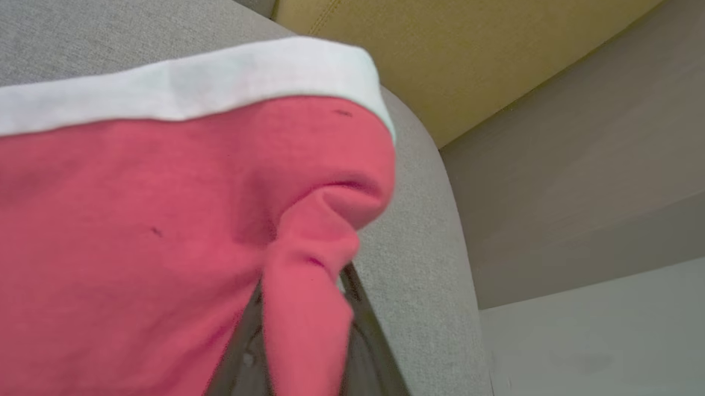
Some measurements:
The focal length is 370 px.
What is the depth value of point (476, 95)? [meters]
I'd estimate 0.481 m.

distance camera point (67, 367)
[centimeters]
12.1 cm or so.

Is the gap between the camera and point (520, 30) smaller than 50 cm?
Yep.

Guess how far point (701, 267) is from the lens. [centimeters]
It's 53.8 cm away.

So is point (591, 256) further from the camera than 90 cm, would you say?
Nope.

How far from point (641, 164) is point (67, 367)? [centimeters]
Best guess: 50.3 cm.

